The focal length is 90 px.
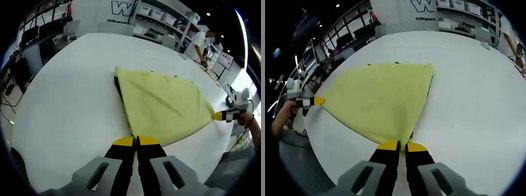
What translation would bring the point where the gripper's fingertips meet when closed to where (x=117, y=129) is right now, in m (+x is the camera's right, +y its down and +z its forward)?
(-0.021, 0.000, 0.009)

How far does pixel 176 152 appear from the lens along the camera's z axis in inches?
4.87

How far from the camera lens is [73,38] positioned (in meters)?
1.165

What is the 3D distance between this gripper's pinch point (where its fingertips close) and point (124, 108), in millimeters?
52

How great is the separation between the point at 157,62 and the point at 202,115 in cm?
30.0

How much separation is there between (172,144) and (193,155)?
0.236ft

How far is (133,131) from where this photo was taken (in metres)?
0.128

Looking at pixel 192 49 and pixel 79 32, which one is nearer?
pixel 192 49

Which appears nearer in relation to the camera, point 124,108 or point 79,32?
point 124,108

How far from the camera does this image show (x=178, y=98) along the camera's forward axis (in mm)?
212

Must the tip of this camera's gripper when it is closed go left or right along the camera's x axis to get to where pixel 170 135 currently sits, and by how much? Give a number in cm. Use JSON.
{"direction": "right", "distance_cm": 7.3}

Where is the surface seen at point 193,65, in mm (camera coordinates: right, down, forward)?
(731, -386, 786)

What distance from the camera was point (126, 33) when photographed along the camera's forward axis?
84.5 cm

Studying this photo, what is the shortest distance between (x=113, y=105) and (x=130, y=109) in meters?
0.035

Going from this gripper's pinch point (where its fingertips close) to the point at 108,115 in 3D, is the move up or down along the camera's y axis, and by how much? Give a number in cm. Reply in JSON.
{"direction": "up", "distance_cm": 2.0}

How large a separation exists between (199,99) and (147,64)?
0.806 feet

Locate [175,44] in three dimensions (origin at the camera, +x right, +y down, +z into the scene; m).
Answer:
(1.317, -1.638, 2.032)

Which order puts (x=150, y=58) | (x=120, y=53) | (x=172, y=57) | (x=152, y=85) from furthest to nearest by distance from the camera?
(x=172, y=57), (x=150, y=58), (x=120, y=53), (x=152, y=85)

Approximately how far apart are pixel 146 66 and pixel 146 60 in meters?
0.062

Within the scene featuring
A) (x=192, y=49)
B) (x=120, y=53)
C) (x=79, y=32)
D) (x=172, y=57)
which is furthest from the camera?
(x=79, y=32)

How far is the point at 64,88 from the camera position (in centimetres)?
15.2

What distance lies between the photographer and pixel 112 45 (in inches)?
16.20

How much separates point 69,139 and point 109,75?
0.180 metres

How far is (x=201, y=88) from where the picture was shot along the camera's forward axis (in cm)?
37.0

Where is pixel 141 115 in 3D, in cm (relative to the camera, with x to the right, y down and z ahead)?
(1.6, 3.1, 15.0)

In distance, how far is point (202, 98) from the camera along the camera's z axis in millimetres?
264
